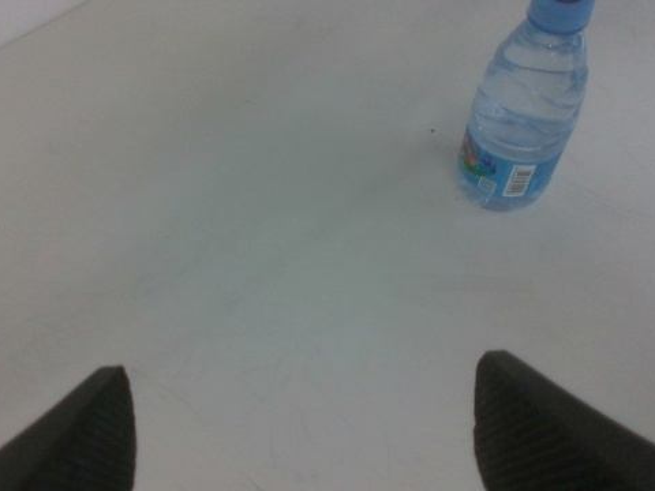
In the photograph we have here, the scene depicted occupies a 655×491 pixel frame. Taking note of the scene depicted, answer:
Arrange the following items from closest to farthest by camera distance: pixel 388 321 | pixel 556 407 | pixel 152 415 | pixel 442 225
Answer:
pixel 556 407 < pixel 152 415 < pixel 388 321 < pixel 442 225

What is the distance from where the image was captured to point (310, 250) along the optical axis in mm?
435

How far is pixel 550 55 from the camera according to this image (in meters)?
0.356

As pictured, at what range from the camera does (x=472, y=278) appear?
419 millimetres

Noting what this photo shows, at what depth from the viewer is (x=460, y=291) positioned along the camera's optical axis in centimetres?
41.3

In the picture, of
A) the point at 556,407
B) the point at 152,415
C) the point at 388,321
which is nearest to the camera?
the point at 556,407

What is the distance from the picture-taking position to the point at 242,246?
1.439ft

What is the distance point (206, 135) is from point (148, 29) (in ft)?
0.532

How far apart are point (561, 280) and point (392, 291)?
110mm

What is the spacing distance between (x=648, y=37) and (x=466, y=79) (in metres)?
0.163

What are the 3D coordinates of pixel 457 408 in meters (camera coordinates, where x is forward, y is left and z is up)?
(0.369, -0.076, -0.096)

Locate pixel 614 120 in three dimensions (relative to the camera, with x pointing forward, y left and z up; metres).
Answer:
(0.495, -0.221, 0.096)

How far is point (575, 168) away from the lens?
1.541ft

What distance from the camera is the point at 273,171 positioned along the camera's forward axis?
47.9cm

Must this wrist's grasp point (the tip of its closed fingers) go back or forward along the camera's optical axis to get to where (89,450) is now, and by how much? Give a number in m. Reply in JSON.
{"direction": "back", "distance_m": 0.027}

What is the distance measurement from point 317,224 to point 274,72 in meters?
0.173

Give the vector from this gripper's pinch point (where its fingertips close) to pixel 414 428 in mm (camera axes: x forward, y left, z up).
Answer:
(242, -53, -75)

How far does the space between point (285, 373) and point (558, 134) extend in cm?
22.3

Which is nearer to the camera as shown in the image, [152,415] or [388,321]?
[152,415]

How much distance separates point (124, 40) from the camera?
0.579 meters

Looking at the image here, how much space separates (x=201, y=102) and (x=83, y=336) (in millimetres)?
229

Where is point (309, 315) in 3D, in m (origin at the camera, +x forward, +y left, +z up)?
(0.405, 0.012, -0.046)

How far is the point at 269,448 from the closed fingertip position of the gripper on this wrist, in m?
0.252

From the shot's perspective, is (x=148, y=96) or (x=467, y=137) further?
(x=148, y=96)

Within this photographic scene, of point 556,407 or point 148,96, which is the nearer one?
point 556,407

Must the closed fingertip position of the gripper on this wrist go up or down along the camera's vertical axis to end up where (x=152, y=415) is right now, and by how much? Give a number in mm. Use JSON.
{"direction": "down", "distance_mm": 71}

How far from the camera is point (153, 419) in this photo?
0.366m
